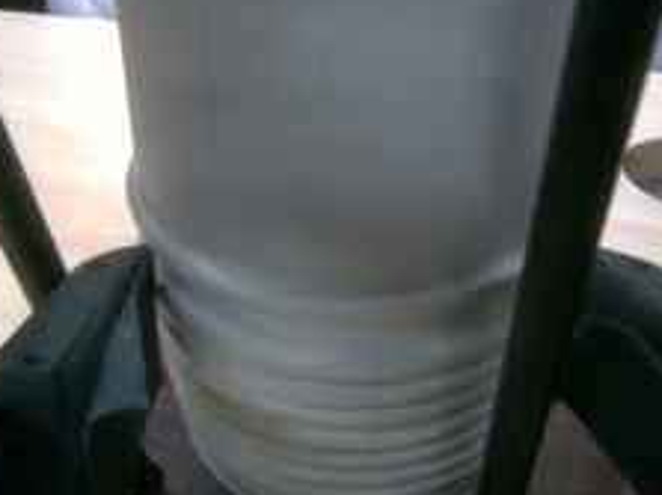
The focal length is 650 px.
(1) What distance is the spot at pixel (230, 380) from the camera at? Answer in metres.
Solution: 0.086 m
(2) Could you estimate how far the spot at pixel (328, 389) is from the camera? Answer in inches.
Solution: 3.2 in
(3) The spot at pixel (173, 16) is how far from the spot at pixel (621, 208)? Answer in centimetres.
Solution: 19.5 cm
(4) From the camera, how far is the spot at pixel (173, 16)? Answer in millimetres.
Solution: 61 mm
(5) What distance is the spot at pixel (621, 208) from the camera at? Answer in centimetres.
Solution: 22.0 cm
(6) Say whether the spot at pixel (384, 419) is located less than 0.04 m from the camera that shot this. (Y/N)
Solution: N
